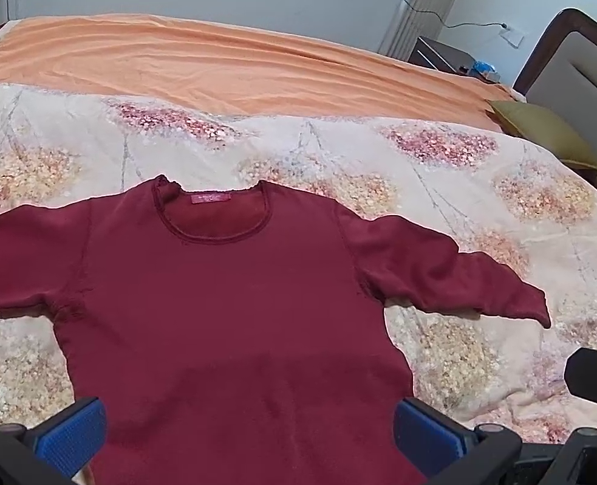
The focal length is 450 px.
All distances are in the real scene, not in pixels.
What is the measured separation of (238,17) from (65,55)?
1653mm

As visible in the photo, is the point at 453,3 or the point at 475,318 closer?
the point at 475,318

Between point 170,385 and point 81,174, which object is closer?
point 170,385

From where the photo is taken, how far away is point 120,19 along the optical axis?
4.104ft

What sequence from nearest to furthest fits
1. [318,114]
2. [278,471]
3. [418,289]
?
[278,471], [418,289], [318,114]

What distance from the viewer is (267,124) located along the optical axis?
0.84 meters

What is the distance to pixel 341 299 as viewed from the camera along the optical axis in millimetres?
587

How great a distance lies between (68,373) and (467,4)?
9.300 ft

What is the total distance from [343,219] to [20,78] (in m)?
0.88

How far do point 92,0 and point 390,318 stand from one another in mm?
2434

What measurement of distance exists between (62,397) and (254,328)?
0.23m

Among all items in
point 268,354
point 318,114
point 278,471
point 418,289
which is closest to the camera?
point 278,471

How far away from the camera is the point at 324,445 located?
1.459 ft

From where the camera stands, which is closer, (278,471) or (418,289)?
(278,471)

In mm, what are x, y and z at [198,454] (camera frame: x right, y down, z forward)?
(-95, 207, 400)

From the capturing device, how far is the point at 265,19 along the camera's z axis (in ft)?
8.22

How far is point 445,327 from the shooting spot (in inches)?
24.28

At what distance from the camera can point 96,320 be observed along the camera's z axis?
45.3 cm

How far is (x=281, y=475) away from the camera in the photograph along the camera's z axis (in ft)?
1.34

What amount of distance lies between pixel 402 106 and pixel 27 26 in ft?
3.98

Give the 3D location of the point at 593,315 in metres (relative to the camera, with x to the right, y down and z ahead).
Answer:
(0.590, 0.124, 0.750)

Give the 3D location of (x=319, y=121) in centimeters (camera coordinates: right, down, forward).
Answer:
(4.5, -24.4, 89.3)

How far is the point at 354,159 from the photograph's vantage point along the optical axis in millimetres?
847
